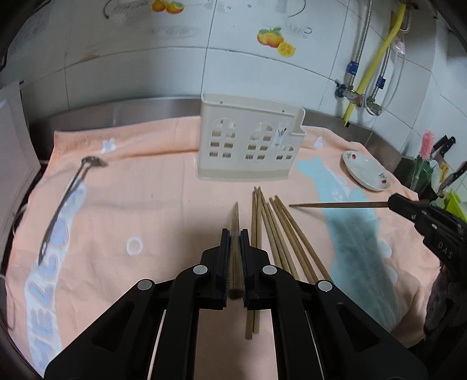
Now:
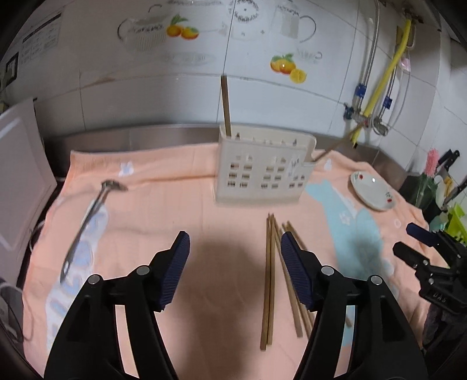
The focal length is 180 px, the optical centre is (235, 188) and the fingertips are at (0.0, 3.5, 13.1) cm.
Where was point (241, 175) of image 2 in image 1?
[224, 145]
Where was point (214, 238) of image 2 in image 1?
[194, 212]
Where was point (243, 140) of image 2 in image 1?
[226, 105]
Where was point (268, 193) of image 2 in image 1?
[254, 165]
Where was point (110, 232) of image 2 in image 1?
[87, 208]
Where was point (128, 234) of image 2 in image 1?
[104, 209]
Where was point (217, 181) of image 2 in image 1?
[199, 153]
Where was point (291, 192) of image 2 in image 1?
[279, 165]
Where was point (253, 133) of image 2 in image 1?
[238, 101]
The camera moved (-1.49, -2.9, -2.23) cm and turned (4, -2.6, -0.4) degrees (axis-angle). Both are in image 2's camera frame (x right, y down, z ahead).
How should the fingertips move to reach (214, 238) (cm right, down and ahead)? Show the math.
Match in image 1: (194, 212)
Lens distortion: too large to triangulate
Depth by eye ≈ 29.1 cm
Right of the camera ≈ -3.5 cm
Down from the camera ≈ 8.3 cm
From the fingertips = (right, down, depth) − fingertips = (-3.5, 8.3, 29.1) − (0.0, 3.5, 13.1) = (-3.5, 4.8, 16.0) cm
Is that point where the fingertips would close? no
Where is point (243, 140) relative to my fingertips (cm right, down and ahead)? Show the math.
Match in image 1: (226, 105)
Lens distortion: too large to triangulate
Depth by eye ≈ 26.7 cm
Right of the camera ≈ 1.3 cm
Down from the camera ≈ -7.3 cm
From the fingertips = (right, down, depth) − fingertips = (1.3, -7.3, 26.7) − (0.0, 3.5, 13.1) = (1.3, -10.8, 13.6) cm
Is that point where the fingertips would close? no
